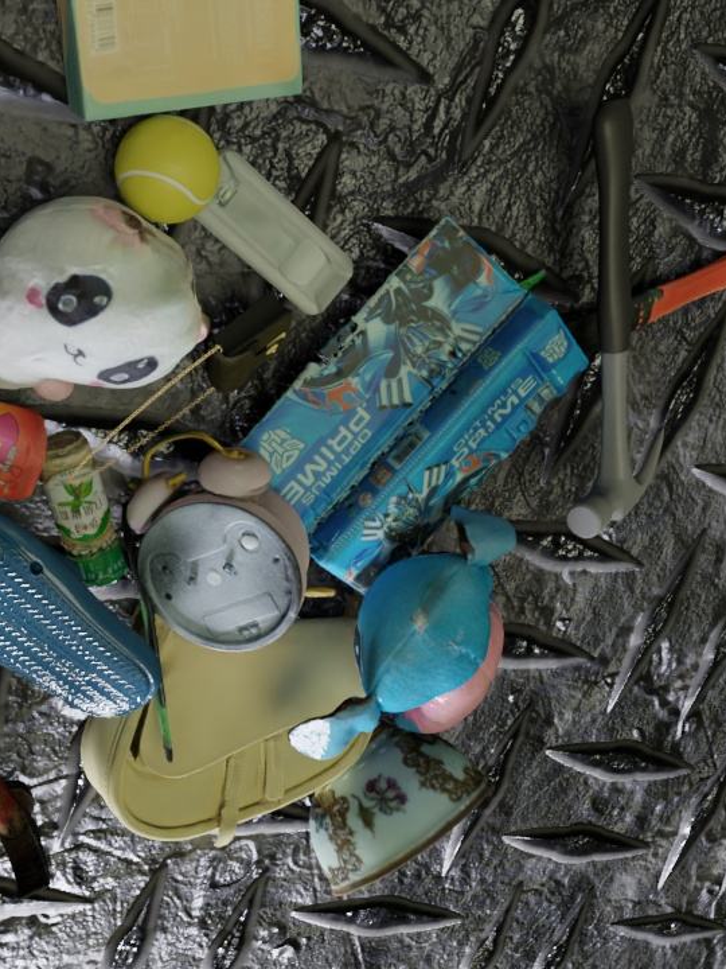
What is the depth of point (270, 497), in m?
0.903
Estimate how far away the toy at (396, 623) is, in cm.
91.9
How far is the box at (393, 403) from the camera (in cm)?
88.1
